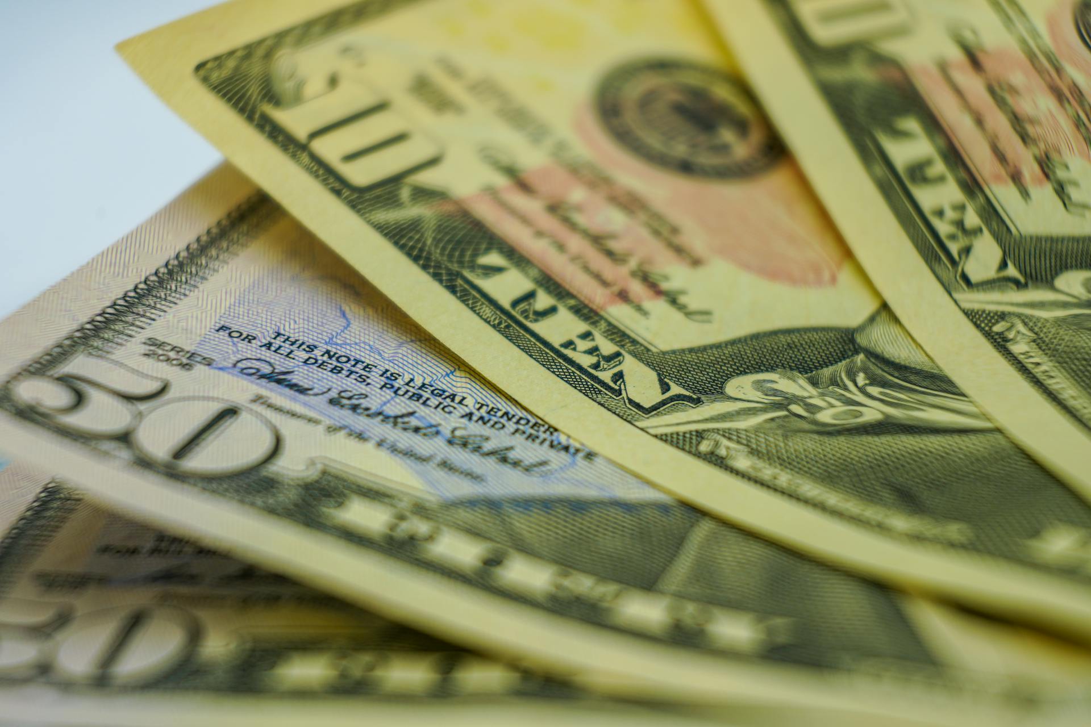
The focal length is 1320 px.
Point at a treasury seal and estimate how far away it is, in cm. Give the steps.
Pixel: (686, 119)
Endpoints: (599, 86), (782, 154)
Size in the image = √((782 − 599)² + (154 − 86)²) = 195 px
Physical size ≈ 1.7 cm
Depth = focal length × physical size / size in the image = 1320 × 1.7 / 195 = 11.5 cm
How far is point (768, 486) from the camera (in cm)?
8.3
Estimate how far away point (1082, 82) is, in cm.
10.0
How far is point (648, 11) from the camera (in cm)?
11.8
